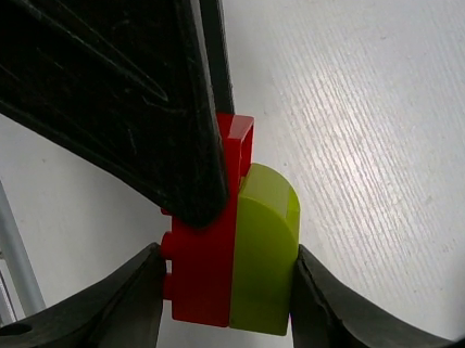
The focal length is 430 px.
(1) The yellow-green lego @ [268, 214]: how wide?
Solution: Around 0.018 metres, I'd say.
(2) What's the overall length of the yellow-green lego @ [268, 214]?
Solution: Around 0.053 metres long.
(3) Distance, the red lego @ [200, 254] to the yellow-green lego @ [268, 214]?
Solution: It comes to 0.025 metres.
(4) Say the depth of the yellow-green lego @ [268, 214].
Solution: Roughly 0.122 metres.
